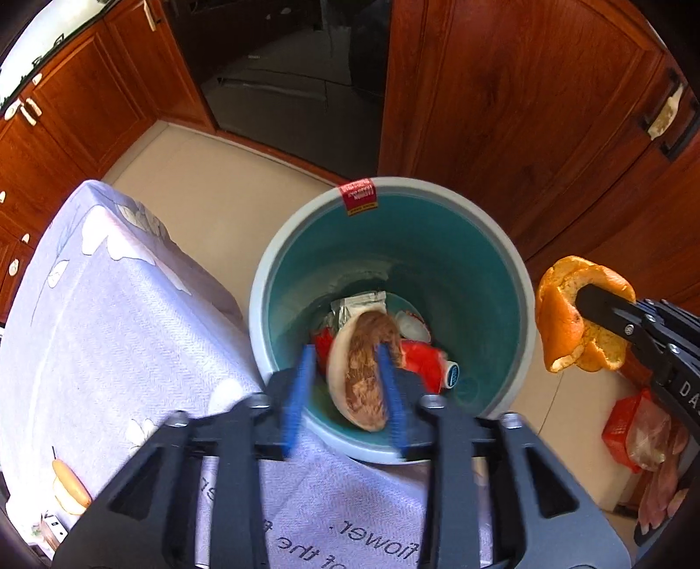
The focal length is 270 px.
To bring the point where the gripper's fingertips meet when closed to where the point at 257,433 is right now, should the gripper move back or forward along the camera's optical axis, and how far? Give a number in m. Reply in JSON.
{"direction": "back", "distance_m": 0.063}

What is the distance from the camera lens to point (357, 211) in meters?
0.25

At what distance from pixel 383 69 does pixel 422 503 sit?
1.579 ft

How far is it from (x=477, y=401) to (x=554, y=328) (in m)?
0.13

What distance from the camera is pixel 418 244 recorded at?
292mm

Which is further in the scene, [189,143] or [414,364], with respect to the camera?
[189,143]

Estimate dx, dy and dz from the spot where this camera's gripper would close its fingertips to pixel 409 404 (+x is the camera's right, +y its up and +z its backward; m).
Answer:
(0.021, -0.003, 0.054)

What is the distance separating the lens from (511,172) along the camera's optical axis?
332mm

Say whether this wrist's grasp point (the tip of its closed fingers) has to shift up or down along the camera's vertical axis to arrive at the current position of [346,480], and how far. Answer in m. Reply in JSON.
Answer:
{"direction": "down", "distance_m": 0.063}

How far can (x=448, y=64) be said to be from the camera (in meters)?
0.24

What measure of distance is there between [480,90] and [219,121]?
78.4cm

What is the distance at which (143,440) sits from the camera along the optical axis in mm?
113

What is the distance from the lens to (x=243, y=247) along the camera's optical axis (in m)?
0.70

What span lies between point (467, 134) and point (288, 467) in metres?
0.44

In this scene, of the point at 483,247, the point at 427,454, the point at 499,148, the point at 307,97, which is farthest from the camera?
the point at 307,97

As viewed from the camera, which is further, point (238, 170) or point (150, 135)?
point (150, 135)

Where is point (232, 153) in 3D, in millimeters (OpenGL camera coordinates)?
(-385, 461, -811)

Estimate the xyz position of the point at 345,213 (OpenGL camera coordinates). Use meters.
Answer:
(0.003, 0.066, -0.244)

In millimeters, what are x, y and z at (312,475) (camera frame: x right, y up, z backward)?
(-15, -97, -110)

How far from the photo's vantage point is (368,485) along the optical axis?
0.11 metres

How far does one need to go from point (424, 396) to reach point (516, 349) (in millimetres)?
165

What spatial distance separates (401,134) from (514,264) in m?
0.32

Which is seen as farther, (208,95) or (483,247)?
(208,95)

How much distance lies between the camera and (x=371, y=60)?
0.972ft

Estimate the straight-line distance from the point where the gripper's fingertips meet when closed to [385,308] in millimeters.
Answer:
311

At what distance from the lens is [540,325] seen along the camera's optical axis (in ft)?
0.36

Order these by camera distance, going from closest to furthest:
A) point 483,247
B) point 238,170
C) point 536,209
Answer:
1. point 483,247
2. point 536,209
3. point 238,170
